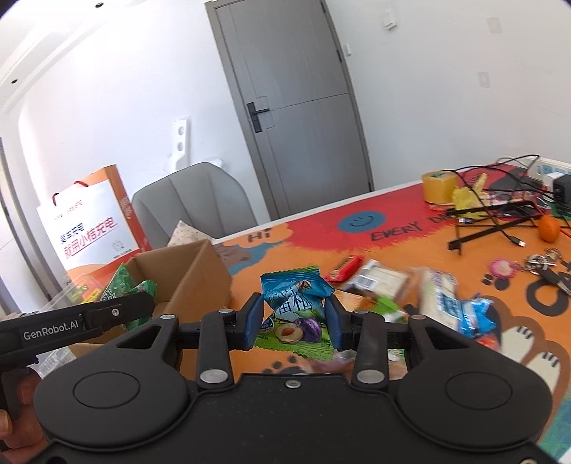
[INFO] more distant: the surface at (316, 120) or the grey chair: The surface at (316, 120).
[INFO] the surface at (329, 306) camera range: 0.120 m.
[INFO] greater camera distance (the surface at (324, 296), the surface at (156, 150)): The surface at (156, 150).
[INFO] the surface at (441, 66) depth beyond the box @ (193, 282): 0.457 m.
